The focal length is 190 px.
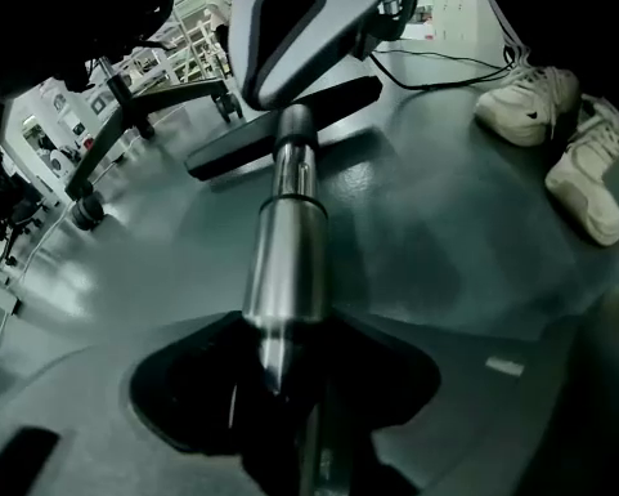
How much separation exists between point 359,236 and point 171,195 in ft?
0.884

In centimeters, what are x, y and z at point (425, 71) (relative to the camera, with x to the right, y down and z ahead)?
(33.0, -44.4, 35.9)

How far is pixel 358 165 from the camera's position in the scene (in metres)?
0.196

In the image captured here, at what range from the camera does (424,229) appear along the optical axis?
0.146 meters

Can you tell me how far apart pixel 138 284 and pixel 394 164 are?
0.305 m

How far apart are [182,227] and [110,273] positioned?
12.9 centimetres

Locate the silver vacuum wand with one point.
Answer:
(286, 266)

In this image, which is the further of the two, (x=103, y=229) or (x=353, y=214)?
(x=103, y=229)

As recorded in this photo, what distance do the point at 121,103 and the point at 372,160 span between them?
0.665 m

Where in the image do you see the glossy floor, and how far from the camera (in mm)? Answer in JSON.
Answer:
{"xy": [439, 240], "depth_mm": 140}

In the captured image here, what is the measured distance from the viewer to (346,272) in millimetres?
143

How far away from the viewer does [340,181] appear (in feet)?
0.622

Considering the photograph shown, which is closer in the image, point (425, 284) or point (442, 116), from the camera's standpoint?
point (425, 284)

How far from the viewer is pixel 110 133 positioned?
0.877 ft

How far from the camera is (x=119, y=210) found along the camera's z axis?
0.260 meters

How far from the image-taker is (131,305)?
0.151 metres

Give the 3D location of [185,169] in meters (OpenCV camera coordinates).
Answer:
(-0.211, -0.132, 0.274)

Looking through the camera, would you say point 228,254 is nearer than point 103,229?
Yes

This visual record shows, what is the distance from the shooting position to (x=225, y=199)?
20.7 centimetres
